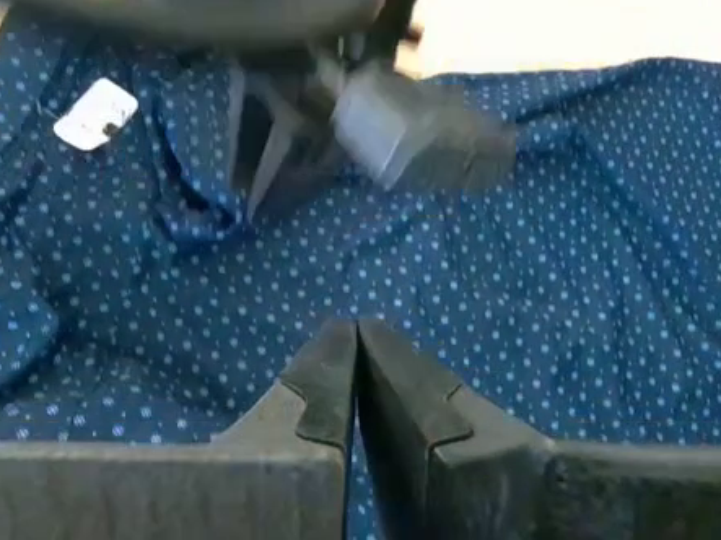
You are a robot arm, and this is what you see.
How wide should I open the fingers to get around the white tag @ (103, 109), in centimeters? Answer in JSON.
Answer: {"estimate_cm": 3.1}
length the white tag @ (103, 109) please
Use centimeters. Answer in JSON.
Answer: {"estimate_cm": 5.2}
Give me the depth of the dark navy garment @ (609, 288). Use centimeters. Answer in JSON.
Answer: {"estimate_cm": 39.5}
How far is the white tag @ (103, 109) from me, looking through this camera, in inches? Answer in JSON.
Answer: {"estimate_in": 13.9}
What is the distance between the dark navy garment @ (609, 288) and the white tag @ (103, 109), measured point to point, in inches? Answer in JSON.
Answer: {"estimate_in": 15.2}
